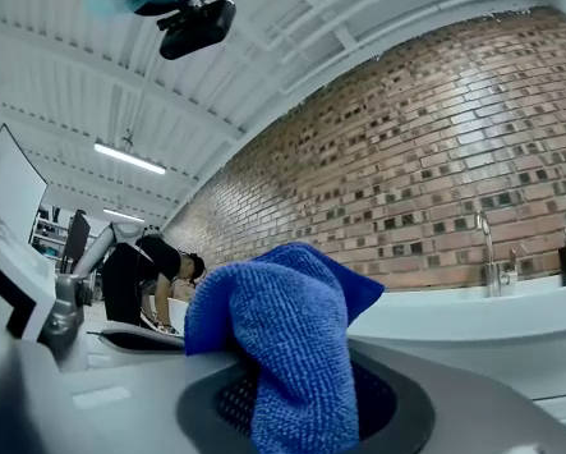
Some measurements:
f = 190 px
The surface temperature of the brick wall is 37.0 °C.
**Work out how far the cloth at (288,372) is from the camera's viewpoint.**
Roughly 5.2 cm.

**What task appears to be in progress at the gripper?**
A blue cloth appears to be being handled, possibly for wiping or tidying.

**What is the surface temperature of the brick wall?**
37.0 °C

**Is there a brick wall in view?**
Yes, a brick wall extends along the right side of the scene.

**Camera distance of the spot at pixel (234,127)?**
Roughly 243.5 cm.

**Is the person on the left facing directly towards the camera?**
No, they are not.

